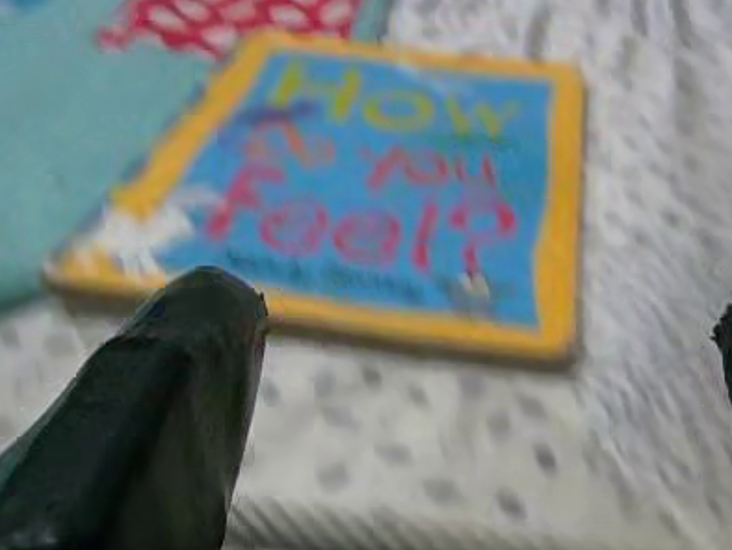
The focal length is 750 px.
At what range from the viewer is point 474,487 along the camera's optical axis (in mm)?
196

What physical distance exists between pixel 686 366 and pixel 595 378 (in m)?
0.028

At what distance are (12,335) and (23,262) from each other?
28mm

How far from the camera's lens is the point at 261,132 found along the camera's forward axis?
1.057ft

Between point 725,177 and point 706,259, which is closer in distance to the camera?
point 706,259

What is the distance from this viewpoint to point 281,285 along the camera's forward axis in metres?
0.249

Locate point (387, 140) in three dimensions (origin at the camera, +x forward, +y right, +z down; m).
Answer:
(0.316, 0.009, -0.056)

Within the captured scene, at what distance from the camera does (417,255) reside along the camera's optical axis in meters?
0.259

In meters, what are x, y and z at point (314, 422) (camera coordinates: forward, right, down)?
(0.215, -0.014, 0.042)

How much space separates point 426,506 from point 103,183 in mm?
185

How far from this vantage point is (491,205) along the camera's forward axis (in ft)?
0.920

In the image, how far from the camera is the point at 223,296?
0.094 m

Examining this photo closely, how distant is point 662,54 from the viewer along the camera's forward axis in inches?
14.78

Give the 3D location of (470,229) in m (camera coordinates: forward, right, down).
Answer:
(0.270, 0.038, -0.016)

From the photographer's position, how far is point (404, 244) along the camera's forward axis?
264mm

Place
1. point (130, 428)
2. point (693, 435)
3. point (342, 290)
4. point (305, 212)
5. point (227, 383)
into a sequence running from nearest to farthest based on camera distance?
point (130, 428), point (227, 383), point (693, 435), point (342, 290), point (305, 212)

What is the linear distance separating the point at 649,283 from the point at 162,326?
0.670 feet

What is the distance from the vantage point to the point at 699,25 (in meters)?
0.399

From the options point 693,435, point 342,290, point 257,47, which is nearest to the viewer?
point 693,435

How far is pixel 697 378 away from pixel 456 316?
0.246ft

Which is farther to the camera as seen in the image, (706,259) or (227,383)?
(706,259)

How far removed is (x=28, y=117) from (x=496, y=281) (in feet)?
0.733

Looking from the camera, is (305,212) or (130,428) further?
(305,212)
